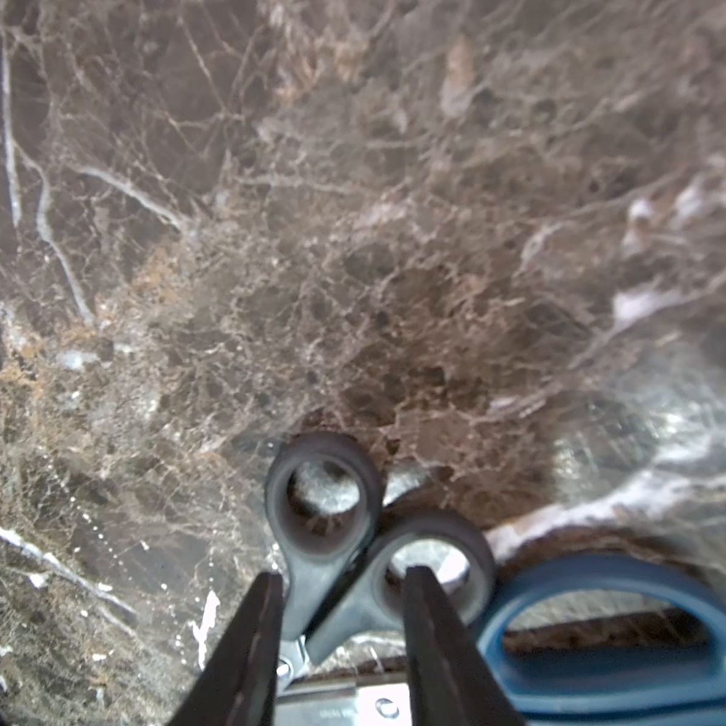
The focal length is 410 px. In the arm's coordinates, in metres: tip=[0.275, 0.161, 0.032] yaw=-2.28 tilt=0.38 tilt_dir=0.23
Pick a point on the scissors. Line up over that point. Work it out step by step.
Scissors: pixel (345, 601)
Going straight down, the gripper lands at: (352, 556)
Error right in the image ≈ -0.001 m
Error up in the image ≈ -0.014 m
Image right, in the arm's axes = (cos(yaw), sin(yaw)) = (cos(-2.28), sin(-2.28)) = (-0.651, -0.759)
Image up, in the arm's axes = (-sin(yaw), cos(yaw)) = (0.759, -0.651)
Move = error right * image right + error up * image up = -0.001 * (-0.651, -0.759) + (-0.014) * (0.759, -0.651) = (-0.010, 0.010) m
New position = tip + move = (0.275, 0.161) + (-0.010, 0.010) = (0.265, 0.171) m
Length of the move = sqrt((-0.010)^2 + 0.010^2) = 0.014 m
Lined up before the move (within 0.02 m)? 0.014 < 0.02, so yes
